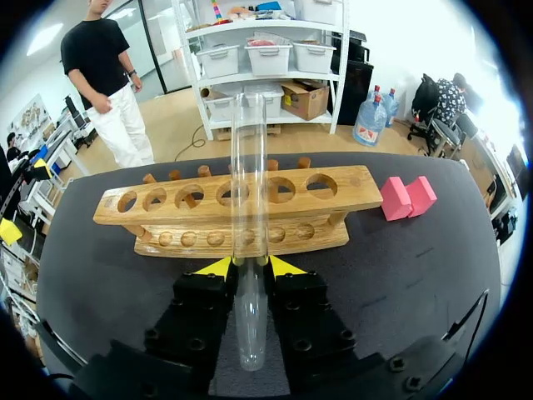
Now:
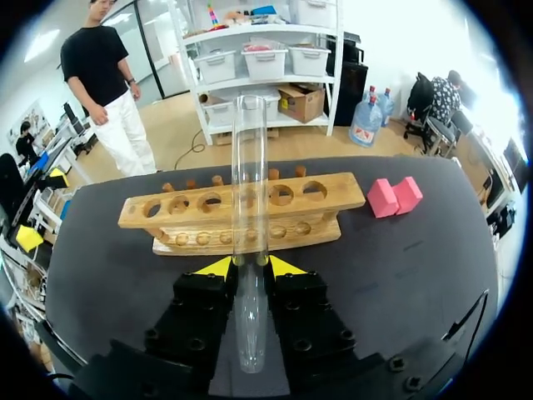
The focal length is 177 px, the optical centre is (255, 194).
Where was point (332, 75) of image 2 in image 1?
[337, 73]
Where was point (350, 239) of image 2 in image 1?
[359, 244]
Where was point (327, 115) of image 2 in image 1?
[331, 113]
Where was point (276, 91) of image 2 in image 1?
[279, 87]
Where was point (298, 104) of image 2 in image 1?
[302, 101]
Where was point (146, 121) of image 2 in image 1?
[146, 115]
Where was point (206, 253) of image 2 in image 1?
[192, 256]
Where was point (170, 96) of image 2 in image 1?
[172, 91]
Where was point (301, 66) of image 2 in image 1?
[305, 62]
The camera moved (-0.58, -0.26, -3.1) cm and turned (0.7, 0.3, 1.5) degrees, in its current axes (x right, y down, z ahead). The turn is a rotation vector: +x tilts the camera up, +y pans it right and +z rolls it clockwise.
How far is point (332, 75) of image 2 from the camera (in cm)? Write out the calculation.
Same point in image 1: (337, 73)
Lens distortion: too large to triangulate
Estimated depth ≈ 109.0 cm
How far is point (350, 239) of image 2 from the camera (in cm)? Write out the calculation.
Same point in image 1: (359, 244)
Lens distortion: too large to triangulate
Estimated depth ≈ 19.8 cm
